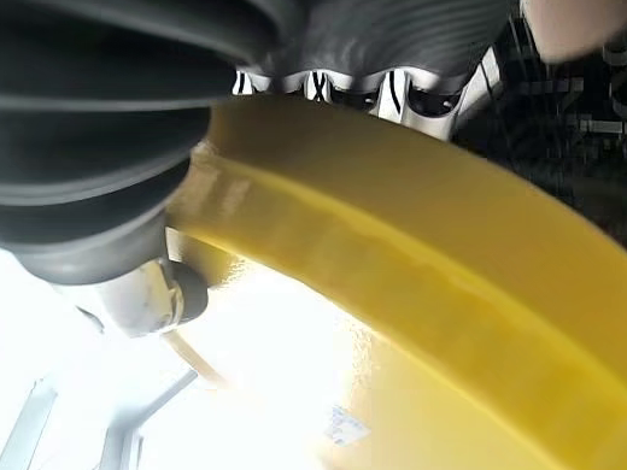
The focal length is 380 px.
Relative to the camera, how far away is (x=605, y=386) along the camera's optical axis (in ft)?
0.247

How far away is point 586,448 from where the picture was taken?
0.076 m

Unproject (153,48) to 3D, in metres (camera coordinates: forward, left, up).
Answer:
(0.053, 0.022, 0.026)

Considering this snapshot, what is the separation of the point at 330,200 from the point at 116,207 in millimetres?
41

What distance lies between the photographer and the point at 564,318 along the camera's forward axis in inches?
3.02

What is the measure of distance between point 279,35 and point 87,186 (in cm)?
4.0

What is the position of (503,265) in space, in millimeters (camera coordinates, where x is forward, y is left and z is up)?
(77, -39, -6)

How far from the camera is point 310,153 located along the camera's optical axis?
0.085 metres

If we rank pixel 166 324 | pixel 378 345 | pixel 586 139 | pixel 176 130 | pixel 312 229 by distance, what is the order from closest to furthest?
1. pixel 176 130
2. pixel 312 229
3. pixel 166 324
4. pixel 378 345
5. pixel 586 139

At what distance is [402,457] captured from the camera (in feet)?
0.639

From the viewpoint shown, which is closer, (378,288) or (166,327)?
(378,288)

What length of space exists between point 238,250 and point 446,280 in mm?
45

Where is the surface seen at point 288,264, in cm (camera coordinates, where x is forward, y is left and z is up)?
(8.1, 0.5, -0.6)

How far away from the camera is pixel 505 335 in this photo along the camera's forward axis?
0.076 m

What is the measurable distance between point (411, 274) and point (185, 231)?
0.171 ft

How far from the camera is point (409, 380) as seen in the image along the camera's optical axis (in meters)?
0.151

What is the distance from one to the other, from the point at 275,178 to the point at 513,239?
53 mm

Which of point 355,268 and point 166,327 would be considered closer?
point 355,268

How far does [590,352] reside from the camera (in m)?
0.076

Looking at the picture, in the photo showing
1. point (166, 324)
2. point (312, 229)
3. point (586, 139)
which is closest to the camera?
point (312, 229)

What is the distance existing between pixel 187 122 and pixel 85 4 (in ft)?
0.067

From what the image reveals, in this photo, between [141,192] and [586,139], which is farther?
[586,139]

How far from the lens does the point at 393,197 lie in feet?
0.267
